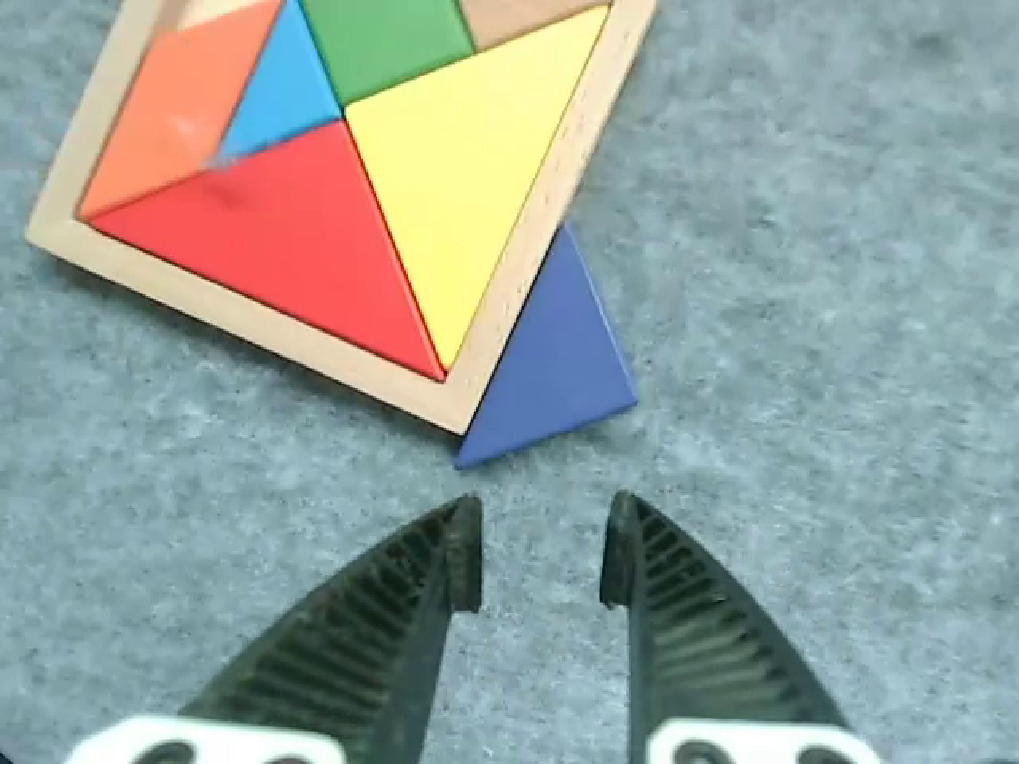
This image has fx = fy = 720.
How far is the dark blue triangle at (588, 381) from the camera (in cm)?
17.6
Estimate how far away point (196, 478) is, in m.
0.19
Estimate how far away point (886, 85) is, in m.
0.18
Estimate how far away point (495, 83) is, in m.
0.17
